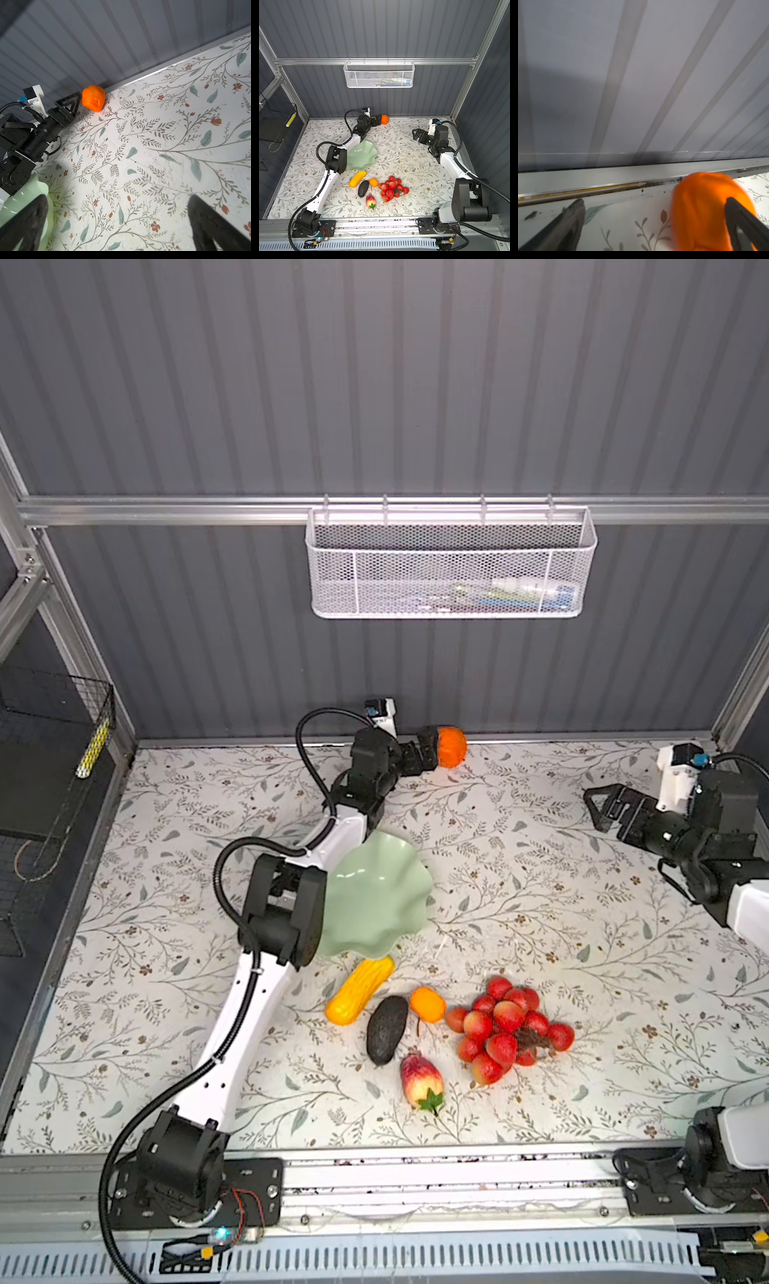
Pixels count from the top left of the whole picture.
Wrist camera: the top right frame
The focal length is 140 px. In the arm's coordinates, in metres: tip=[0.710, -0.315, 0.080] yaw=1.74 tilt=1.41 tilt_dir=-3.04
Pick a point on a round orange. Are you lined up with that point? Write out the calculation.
Round orange: at (699, 206)
Where the gripper would land if it went straight down: (629, 234)
Offset right in the picture: about 0.038 m
Offset up in the picture: about 0.006 m
Picture right, in the arm's axes = (cos(yaw), sin(yaw)) = (cos(1.74), sin(1.74)) = (-0.168, 0.986)
Picture up, in the arm's axes = (-sin(yaw), cos(yaw)) = (-0.986, -0.168)
Move = offset right * picture right + offset up * picture up = 0.038 * (-0.168, 0.986) + 0.006 * (-0.986, -0.168) = (-0.012, 0.036) m
Target = tip + move = (0.710, -0.315) + (-0.012, 0.036) = (0.698, -0.279) m
Length of the move = sqrt((-0.012)^2 + 0.036^2) = 0.038 m
Lined up (within 0.02 m)? 0.038 >= 0.02, so no
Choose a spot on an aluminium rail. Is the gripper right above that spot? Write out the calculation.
Aluminium rail: at (605, 180)
Where the gripper would land if it went straight down: (629, 234)
Offset right in the picture: about -0.031 m
Offset up in the picture: about 0.050 m
Picture right, in the arm's axes = (cos(yaw), sin(yaw)) = (cos(1.74), sin(1.74)) = (-0.168, 0.986)
Picture up, in the arm's axes = (-sin(yaw), cos(yaw)) = (-0.986, -0.168)
Move = offset right * picture right + offset up * picture up = -0.031 * (-0.168, 0.986) + 0.050 * (-0.986, -0.168) = (-0.044, -0.039) m
Target = tip + move = (0.710, -0.315) + (-0.044, -0.039) = (0.666, -0.354) m
Length of the move = sqrt((-0.044)^2 + (-0.039)^2) = 0.059 m
Lined up (within 0.02 m)? 0.059 >= 0.02, so no
